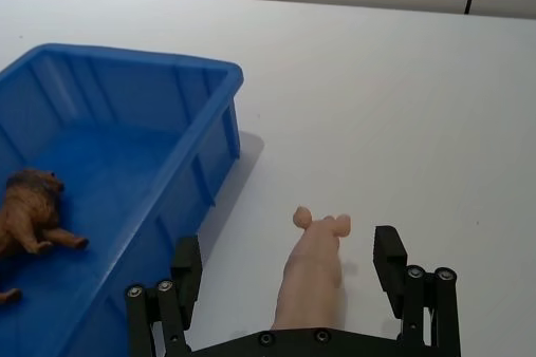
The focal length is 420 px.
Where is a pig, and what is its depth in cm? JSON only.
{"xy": [314, 277], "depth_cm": 19.6}
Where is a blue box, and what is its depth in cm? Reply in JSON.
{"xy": [141, 57], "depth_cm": 30.2}
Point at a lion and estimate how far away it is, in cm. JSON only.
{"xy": [2, 237], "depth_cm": 24.5}
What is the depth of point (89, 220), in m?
0.283
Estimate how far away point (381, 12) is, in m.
0.448
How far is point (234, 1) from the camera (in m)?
0.495
